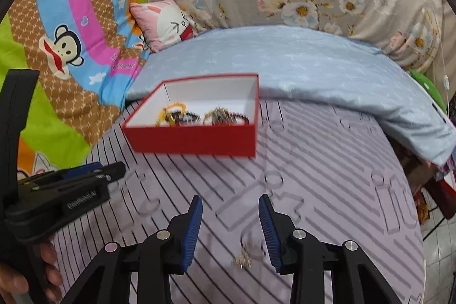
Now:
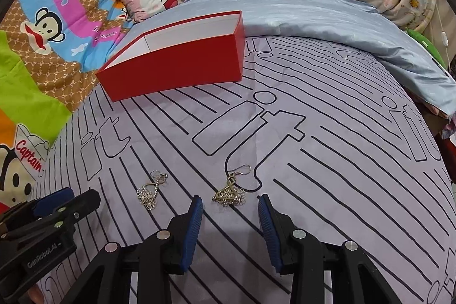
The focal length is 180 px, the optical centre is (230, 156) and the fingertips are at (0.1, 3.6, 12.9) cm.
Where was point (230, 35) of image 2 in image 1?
[249, 125]
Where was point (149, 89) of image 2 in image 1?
[172, 149]
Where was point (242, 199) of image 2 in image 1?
[251, 263]
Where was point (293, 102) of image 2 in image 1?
[296, 186]
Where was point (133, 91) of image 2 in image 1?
[157, 149]
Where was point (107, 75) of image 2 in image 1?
[132, 132]
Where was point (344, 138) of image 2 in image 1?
[331, 218]
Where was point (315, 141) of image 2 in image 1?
[307, 223]
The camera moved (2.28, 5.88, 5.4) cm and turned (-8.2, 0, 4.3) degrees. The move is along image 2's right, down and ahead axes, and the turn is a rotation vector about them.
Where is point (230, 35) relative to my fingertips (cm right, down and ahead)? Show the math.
Match in image 1: (249, 125)
Lens distortion: too large to triangulate
Depth by eye ~ 16.5 cm
Right of the camera ~ 0.0 cm
Down from the camera ~ -13.3 cm
From the fingertips = (right, down, depth) - fingertips = (0.0, -13.3, 16.5) - (0.1, 3.6, 12.9) = (-0.1, -16.9, 3.6) cm
Between the fingers? no
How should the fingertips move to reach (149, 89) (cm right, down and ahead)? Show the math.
Match in image 1: (172, 149)
Lens distortion: too large to triangulate
Depth by eye ~ 23.4 cm
Right of the camera ~ -11.9 cm
Down from the camera ~ -10.0 cm
From the fingertips = (right, down, depth) - fingertips = (-11.9, -10.0, 23.4) - (0.1, 3.6, 12.9) = (-12.0, -13.6, 10.5) cm
Between the fingers? no
